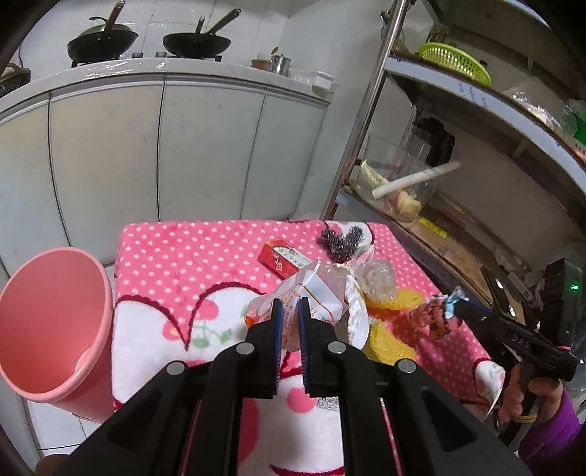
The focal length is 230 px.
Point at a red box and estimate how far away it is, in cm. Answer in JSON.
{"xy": [280, 258], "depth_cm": 28.8}
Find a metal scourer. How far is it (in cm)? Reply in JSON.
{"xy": [341, 242], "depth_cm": 34.7}
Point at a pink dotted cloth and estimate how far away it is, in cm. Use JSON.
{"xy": [190, 256], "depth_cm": 27.8}
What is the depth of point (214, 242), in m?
0.311
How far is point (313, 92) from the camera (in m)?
0.838
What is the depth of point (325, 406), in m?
0.174
